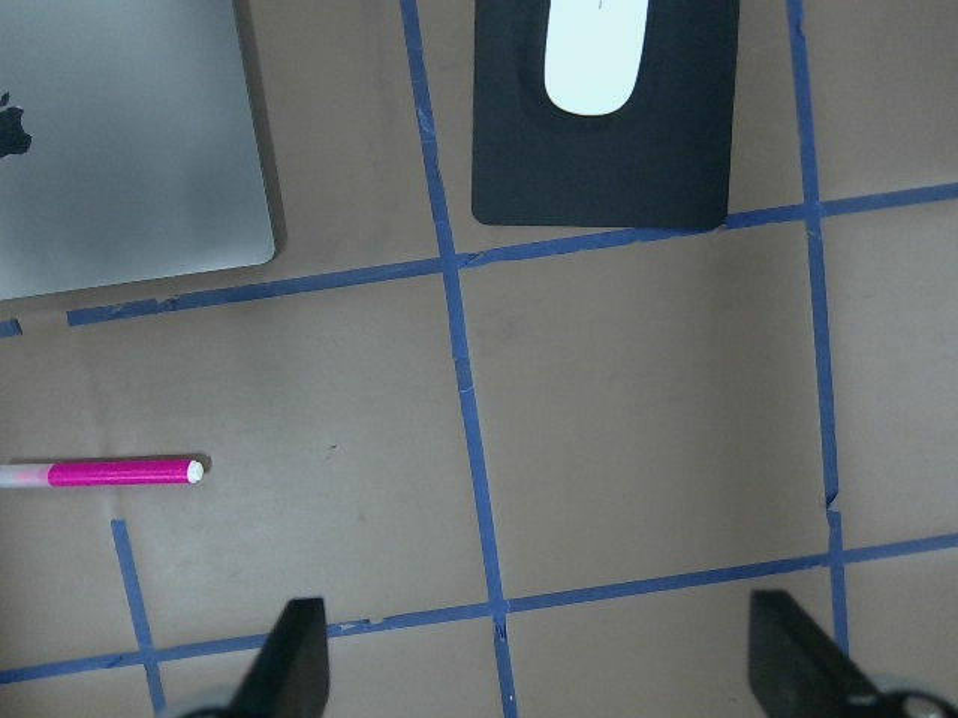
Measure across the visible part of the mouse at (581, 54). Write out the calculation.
True size ≈ 5.8 cm
Opposite edges: (546, 51), (640, 60)
Size in the image = √((640 − 546)² + (60 − 51)²) = 94 px
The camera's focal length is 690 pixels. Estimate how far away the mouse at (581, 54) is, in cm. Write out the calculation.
Distance from the camera = focal length × true size / size in the image = 690 × 5.8 / 94 = 42.6 cm
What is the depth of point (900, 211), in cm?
45.2
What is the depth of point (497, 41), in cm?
43.1
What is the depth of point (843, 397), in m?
0.468
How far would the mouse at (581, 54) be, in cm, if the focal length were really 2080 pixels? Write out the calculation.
Distance from the camera = focal length × true size / size in the image = 2080 × 5.8 / 94 = 128.3 cm
